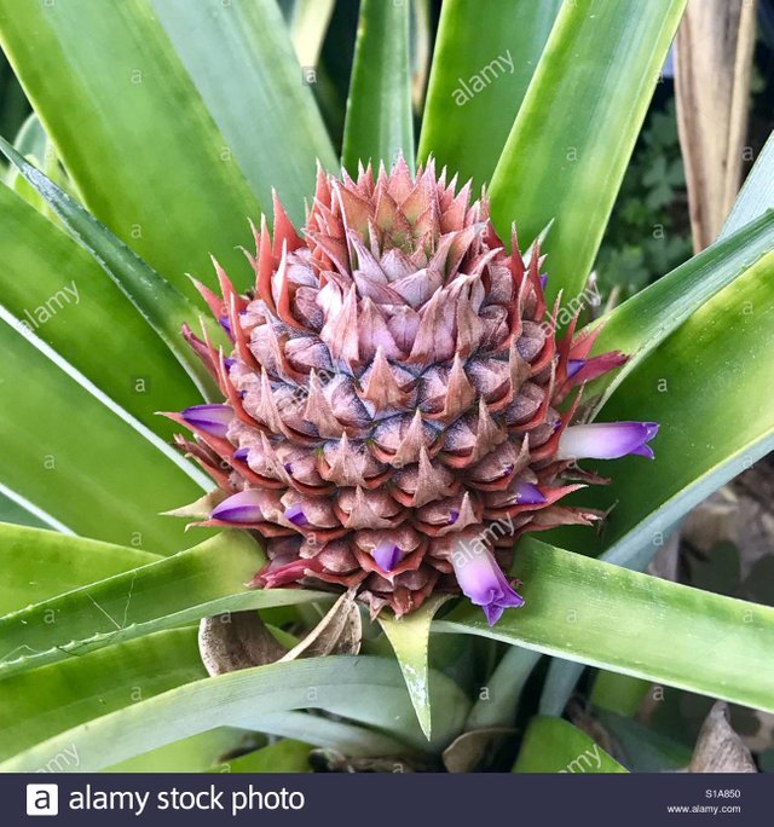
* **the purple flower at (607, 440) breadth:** 0.7 centimetres
